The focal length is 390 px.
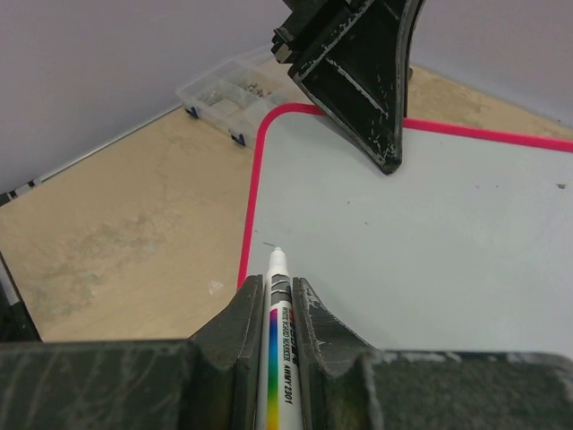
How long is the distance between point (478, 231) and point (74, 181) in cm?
56.6

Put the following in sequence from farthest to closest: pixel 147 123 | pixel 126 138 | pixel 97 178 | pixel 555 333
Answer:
pixel 147 123 > pixel 126 138 > pixel 97 178 > pixel 555 333

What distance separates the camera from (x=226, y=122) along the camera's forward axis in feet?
1.975

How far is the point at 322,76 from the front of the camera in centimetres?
23.2

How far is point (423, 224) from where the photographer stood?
242 millimetres

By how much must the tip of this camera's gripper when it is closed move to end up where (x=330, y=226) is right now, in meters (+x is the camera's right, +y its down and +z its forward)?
(0.032, -0.021, 0.115)

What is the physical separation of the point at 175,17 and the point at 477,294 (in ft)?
2.109

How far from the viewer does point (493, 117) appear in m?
0.588

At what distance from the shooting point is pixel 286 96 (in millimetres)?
633

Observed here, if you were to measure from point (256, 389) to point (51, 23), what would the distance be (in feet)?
2.075

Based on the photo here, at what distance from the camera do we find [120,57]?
62.9 cm

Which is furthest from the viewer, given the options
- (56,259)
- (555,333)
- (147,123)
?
(147,123)

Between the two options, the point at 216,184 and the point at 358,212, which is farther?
the point at 216,184

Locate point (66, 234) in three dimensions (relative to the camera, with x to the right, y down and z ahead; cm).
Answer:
(-29.5, 2.6, 51.7)

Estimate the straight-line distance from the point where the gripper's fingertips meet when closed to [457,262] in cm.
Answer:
13.7

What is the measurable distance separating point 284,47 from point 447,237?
147mm

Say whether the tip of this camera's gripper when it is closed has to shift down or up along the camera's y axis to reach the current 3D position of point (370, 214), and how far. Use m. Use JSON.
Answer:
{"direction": "up", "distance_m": 0.028}

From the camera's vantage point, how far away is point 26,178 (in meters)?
0.632

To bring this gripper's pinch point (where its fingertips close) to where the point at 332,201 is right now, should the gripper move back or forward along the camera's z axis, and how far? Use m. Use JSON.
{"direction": "forward", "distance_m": 0.114}

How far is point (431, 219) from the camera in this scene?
240mm

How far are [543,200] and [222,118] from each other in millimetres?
478

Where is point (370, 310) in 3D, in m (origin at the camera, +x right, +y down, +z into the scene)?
(0.054, 0.061, 0.249)

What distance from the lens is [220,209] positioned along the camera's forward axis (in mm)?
519

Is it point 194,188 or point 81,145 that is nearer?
point 194,188

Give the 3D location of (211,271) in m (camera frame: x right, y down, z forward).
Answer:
(-0.089, 0.067, 0.458)

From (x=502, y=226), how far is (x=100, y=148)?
644 mm

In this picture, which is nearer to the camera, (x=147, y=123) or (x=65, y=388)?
(x=65, y=388)
